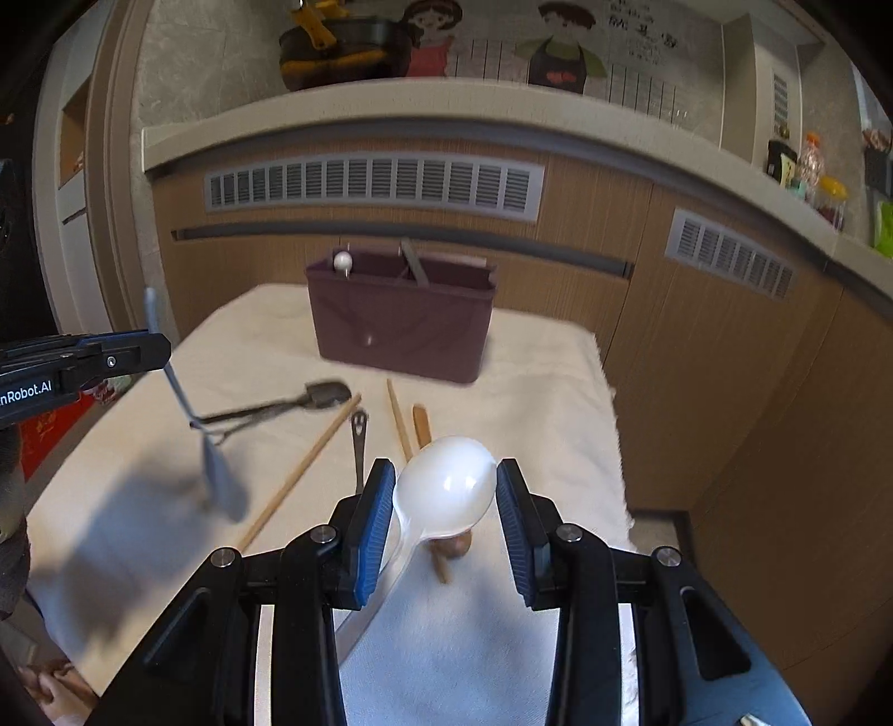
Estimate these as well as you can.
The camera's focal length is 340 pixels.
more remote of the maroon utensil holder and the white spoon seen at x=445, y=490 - the maroon utensil holder
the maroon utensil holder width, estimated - 12.1 cm
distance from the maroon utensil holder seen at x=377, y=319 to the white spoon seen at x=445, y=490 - 23.7 cm
